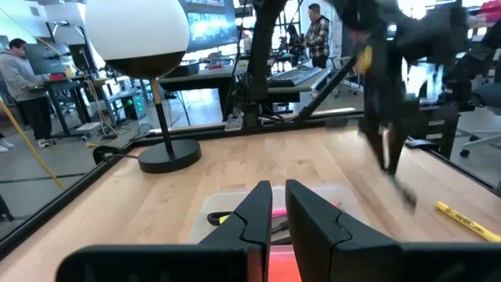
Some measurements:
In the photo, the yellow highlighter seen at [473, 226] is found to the right of the gripper.
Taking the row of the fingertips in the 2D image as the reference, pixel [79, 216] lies below it.
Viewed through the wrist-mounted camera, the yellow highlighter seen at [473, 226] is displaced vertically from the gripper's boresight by 15.0 centimeters down.
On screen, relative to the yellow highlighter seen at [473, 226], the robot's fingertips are higher.
